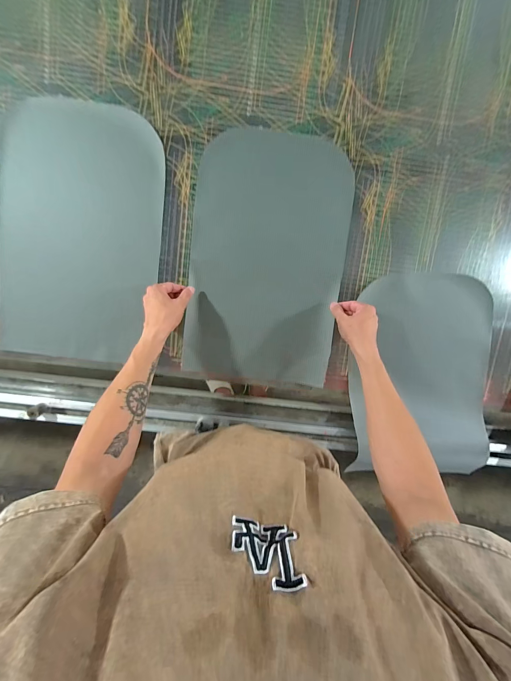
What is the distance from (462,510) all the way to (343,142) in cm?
206.8

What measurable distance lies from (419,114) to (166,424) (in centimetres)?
85.4

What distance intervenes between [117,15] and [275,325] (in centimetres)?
65.9

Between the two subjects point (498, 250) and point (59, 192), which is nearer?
point (59, 192)

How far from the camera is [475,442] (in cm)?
68.1

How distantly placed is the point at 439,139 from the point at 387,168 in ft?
0.398

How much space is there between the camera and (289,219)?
610mm

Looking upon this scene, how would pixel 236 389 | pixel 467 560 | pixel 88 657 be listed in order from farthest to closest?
pixel 236 389 > pixel 467 560 > pixel 88 657

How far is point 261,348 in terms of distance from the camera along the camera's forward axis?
2.146 feet

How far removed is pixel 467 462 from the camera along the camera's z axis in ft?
2.237

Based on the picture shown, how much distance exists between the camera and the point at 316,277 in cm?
63.0

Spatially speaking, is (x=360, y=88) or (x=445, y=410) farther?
(x=445, y=410)

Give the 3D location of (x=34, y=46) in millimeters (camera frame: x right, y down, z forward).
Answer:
(-409, -544, 534)

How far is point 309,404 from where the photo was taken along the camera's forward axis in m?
0.679

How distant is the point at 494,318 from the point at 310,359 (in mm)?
433

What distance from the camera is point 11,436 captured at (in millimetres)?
1550

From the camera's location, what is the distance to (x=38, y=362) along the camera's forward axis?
0.641 metres

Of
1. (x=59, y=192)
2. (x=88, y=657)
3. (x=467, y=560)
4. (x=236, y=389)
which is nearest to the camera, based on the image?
(x=88, y=657)

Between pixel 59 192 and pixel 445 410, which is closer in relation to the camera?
pixel 59 192

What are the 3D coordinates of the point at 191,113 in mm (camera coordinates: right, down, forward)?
(-126, -448, 570)

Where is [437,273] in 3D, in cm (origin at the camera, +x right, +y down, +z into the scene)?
(40.1, -14.8, 63.7)

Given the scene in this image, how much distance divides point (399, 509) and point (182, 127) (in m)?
0.752

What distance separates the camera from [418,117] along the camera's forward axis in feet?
1.952
